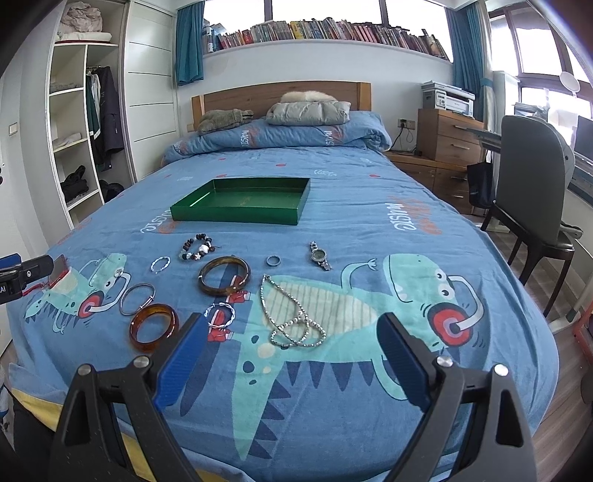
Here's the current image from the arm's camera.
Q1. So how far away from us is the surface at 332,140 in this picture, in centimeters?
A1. Depth: 130.4cm.

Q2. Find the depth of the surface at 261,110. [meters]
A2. Looks like 1.639m.

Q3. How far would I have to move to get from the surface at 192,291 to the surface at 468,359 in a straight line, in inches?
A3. Roughly 14.1in in a straight line.

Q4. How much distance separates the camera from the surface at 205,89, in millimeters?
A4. The depth is 1587mm.

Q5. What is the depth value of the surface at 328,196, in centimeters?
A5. It's 56.7cm away.

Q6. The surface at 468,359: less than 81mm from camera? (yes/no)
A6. no

